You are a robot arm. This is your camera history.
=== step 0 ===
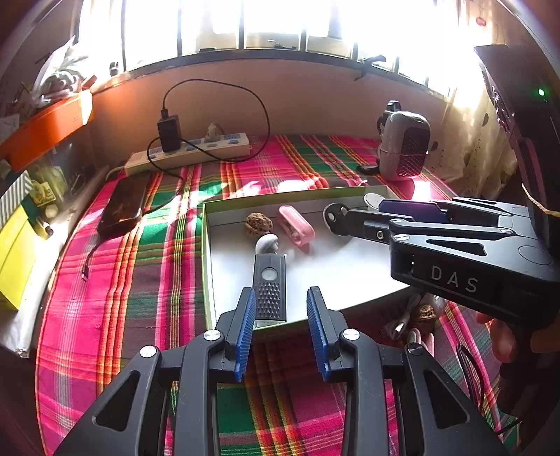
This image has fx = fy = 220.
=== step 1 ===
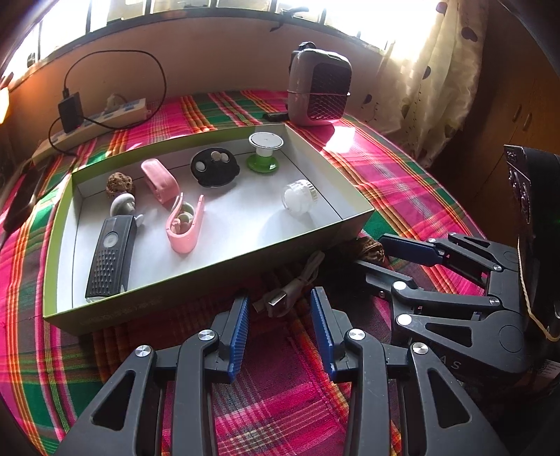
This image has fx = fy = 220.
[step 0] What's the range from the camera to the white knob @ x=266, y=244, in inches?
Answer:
About 7.9 inches.
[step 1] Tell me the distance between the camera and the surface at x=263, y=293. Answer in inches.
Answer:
About 5.4 inches.
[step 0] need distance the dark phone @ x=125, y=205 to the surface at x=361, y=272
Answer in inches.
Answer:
About 12.9 inches.
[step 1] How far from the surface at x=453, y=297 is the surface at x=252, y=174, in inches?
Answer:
About 7.7 inches.
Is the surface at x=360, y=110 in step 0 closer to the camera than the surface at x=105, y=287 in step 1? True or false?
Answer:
False.
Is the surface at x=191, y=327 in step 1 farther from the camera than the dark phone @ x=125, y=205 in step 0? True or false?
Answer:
False.
